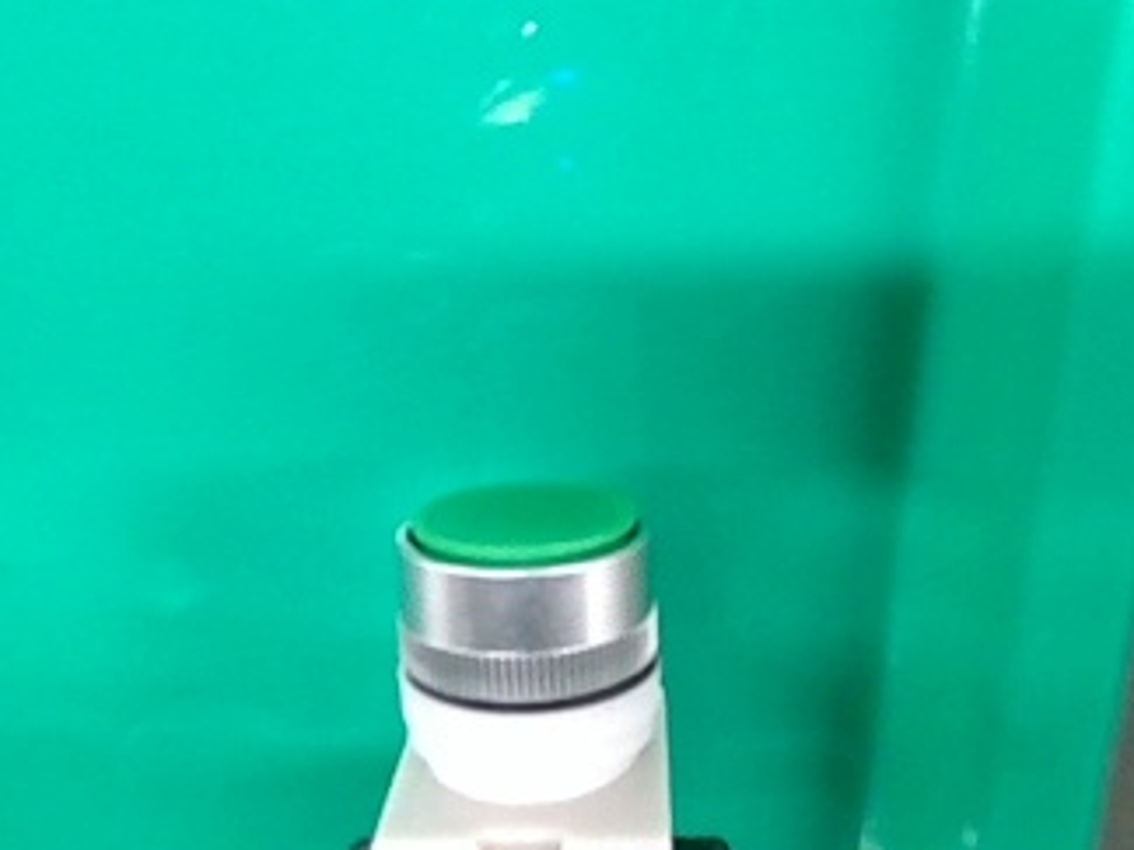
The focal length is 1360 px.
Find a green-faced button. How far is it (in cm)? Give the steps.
Position in the image: (551, 522)
Endpoints: (411, 526), (638, 526)
Size in the image = 638 - 411 = 227 px
Actual size ≈ 2.4 cm
Distance = focal length * actual size / size in the image = 1360 * 2.4 / 227 = 14.4 cm
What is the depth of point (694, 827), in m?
0.21
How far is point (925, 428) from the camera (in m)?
0.19
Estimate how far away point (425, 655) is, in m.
0.14
